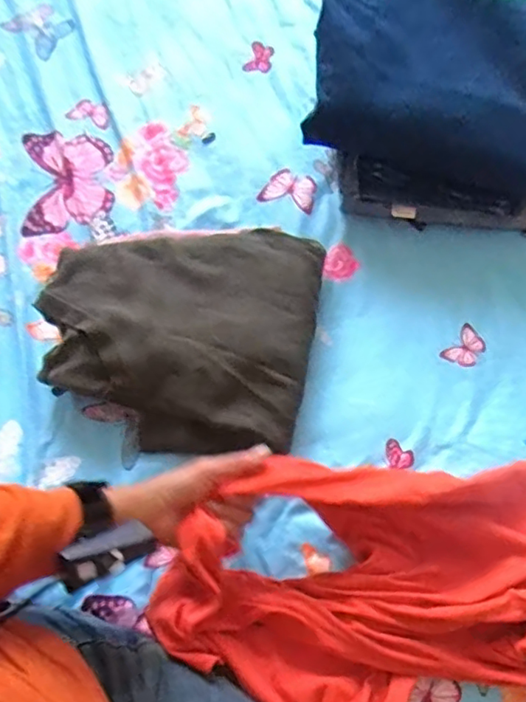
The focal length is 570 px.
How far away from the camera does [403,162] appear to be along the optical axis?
2.283 ft

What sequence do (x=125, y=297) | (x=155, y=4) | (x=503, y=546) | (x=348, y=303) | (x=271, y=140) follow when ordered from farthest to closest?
(x=155, y=4) → (x=271, y=140) → (x=348, y=303) → (x=125, y=297) → (x=503, y=546)

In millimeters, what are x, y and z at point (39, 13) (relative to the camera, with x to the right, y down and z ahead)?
(-328, -491, 971)

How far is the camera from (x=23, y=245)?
77.2 centimetres

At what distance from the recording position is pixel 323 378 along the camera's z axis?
25.85 inches

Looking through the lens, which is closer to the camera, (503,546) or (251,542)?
(503,546)

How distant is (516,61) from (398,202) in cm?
19.2

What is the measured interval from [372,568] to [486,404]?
244mm

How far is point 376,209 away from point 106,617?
22.09 inches

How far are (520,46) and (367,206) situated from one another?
0.771ft

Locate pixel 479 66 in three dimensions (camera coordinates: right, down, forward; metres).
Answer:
(0.248, -0.317, 0.692)

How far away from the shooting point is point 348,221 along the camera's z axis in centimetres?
76.0

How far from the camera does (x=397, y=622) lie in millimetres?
495

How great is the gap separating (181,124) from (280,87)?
15.3cm

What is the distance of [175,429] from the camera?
0.612 meters

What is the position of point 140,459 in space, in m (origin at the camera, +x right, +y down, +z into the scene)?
(-0.132, 0.120, 0.622)

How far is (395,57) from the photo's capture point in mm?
720

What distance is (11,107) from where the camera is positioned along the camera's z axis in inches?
34.09

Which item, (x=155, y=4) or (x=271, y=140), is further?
(x=155, y=4)

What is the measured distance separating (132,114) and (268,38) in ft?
0.781

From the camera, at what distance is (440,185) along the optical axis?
2.321 ft

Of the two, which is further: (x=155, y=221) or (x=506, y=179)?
(x=155, y=221)

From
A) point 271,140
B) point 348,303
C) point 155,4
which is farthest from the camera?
point 155,4
